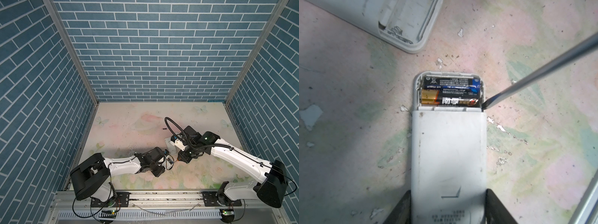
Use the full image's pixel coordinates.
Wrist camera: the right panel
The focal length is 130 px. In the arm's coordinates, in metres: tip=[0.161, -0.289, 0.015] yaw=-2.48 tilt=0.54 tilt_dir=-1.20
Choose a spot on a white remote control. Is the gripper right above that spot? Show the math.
White remote control: pixel (448, 151)
Where the gripper would land: (447, 195)
Gap right in the image ≈ -0.001 m
Gap up in the image ≈ 0.033 m
Image right, in the arm's axes = (cos(yaw), sin(yaw)) = (cos(-2.48), sin(-2.48)) = (-0.789, -0.614)
Image up, in the arm's axes = (-sin(yaw), cos(yaw)) = (0.614, -0.789)
Move = gap right × image right + gap up × image up = -0.001 × (-0.789, -0.614) + 0.033 × (0.614, -0.789) = (0.021, -0.025) m
Goal = tip + move = (0.161, -0.289) + (0.021, -0.025) = (0.182, -0.314) m
Length of the move = √(0.021² + (-0.025)²) = 0.033 m
Lined up (within 0.02 m)? 0.033 ≥ 0.02, so no
